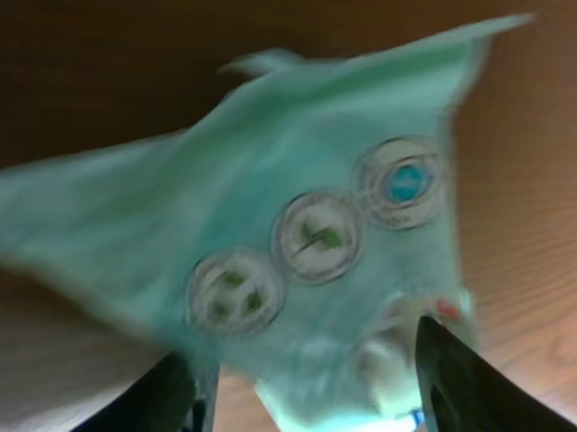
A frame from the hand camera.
> Depth estimate for the surface at (493, 166), please. In inches, please. Roughly is fine. Reply in plain English.
Estimated at 5in.
> Which one is less deep in the scene, the surface at (138, 25) or the surface at (501, 95)? Reply in plain English.
The surface at (138, 25) is nearer.
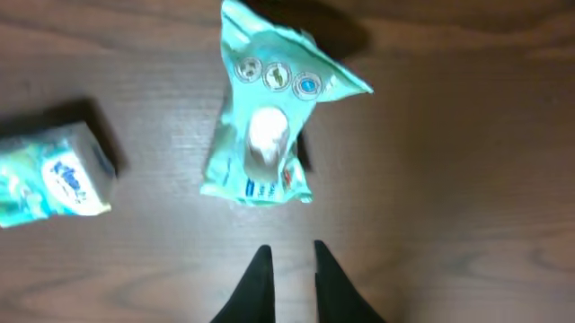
> Depth estimate for the surface at (384, 152), please. In inches, please. Roughly is fine. Reply in plain English.
Estimated at 8in.
> Which one is less deep in the scene, the surface at (156, 152) or the surface at (484, 170)? Reply in plain English.
The surface at (156, 152) is nearer.
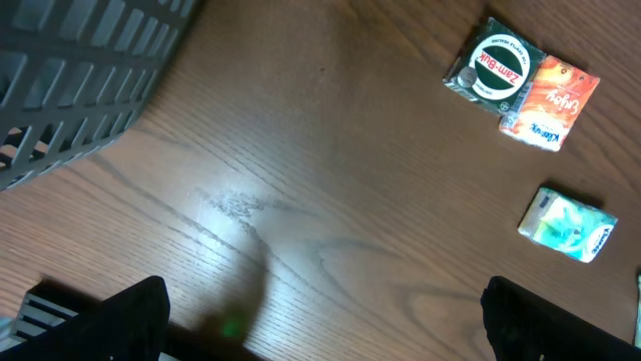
> Depth estimate for the surface at (189, 55), please. In inches, please. Roughly is fine. Reply in plain English.
Estimated at 12in.
> Which one is less deep in the scene, the surface at (127, 308) or the surface at (240, 185)? Reply in plain English.
The surface at (127, 308) is nearer.
